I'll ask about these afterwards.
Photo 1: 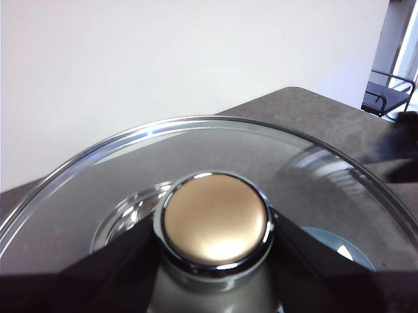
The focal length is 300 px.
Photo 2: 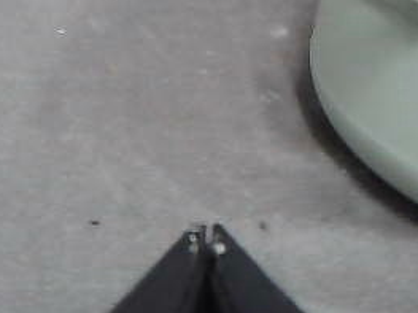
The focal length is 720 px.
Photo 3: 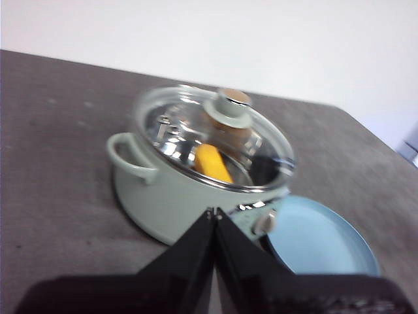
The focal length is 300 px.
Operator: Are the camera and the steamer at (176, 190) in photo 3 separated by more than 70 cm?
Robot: no
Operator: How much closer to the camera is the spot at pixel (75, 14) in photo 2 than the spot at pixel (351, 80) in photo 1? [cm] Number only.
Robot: 102.6
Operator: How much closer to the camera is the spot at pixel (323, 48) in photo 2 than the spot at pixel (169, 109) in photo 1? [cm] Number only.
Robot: 56.2
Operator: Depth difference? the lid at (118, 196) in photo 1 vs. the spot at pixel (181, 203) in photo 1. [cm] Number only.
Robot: 9.2
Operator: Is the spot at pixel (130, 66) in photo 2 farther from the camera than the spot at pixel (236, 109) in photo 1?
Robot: no
